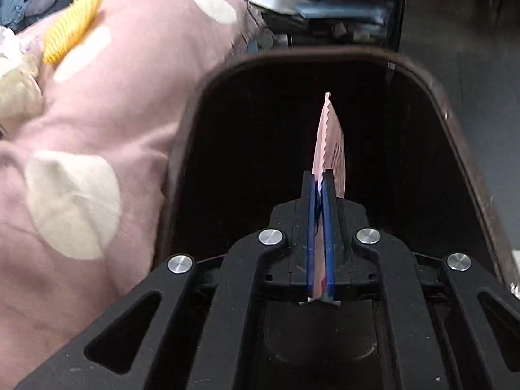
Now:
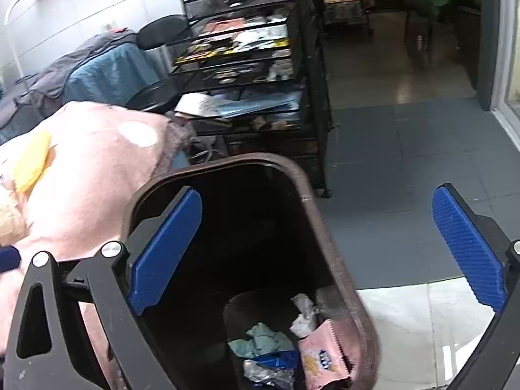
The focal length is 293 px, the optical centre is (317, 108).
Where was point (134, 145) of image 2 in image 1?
[210, 18]
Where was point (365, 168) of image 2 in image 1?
hidden
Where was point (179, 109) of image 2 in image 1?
out of view
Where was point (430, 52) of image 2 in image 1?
[500, 12]
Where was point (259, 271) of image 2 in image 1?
hidden
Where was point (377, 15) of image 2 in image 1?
out of view
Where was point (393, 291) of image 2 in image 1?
hidden
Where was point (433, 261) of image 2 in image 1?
hidden
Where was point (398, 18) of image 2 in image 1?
out of view
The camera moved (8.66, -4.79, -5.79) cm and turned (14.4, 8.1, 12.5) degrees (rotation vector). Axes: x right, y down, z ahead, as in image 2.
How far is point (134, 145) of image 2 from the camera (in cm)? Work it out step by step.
In image 1: (210, 18)
Lens distortion: too large to triangulate
Estimated depth ≈ 37.2 cm
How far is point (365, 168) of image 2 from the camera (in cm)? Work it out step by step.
In image 1: hidden, so can't triangulate
Estimated depth ≈ 124.5 cm
